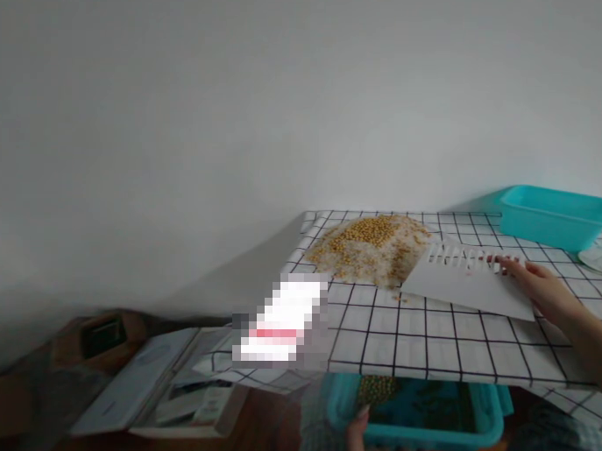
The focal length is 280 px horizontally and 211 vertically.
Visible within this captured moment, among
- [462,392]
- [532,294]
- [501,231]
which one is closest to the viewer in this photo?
[532,294]

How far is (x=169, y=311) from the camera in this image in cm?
124.7

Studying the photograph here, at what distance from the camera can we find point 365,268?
47.3cm

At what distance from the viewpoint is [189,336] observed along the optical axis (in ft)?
3.86

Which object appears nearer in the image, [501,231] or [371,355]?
[371,355]

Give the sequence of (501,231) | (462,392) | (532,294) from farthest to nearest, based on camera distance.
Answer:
(501,231)
(462,392)
(532,294)

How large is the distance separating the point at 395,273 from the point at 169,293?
101.1cm

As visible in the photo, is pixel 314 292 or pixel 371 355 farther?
pixel 314 292

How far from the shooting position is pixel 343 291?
0.45 m

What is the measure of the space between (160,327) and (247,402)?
0.51 metres

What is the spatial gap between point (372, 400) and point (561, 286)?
1.106 feet

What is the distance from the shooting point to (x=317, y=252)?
54.1cm

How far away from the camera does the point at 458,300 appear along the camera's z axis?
372 mm

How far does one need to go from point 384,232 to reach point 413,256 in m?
0.09

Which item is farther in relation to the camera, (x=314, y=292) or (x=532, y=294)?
(x=314, y=292)

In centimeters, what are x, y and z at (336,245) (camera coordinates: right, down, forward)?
(6.6, 5.1, 52.7)

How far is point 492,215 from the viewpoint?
1.836 ft

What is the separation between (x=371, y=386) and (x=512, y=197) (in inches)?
19.77

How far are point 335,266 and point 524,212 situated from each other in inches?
14.90

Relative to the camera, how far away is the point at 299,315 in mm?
448

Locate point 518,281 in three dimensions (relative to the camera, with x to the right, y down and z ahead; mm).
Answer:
(284, 104, 315)

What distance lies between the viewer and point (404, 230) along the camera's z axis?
0.53 m

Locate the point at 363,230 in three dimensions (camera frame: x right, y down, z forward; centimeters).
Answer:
(12.4, 1.6, 55.7)
